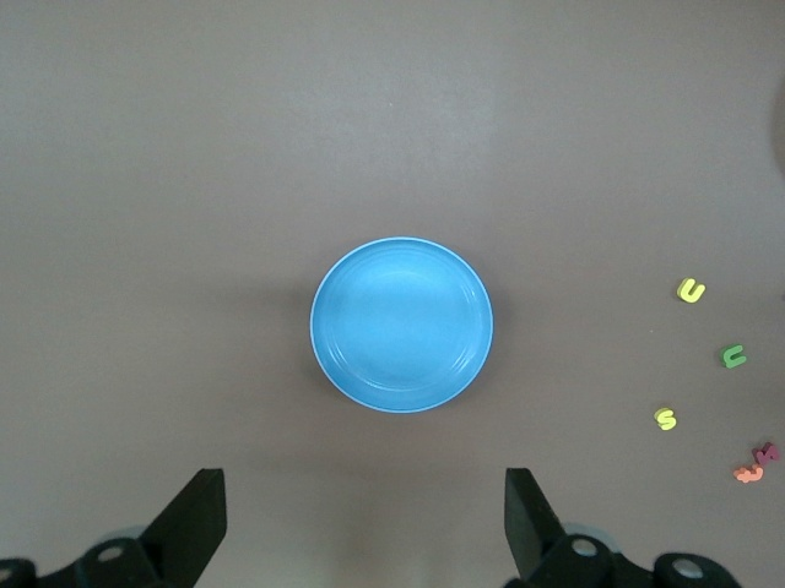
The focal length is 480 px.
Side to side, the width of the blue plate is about 19.6 cm.
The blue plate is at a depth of 53.0 cm.
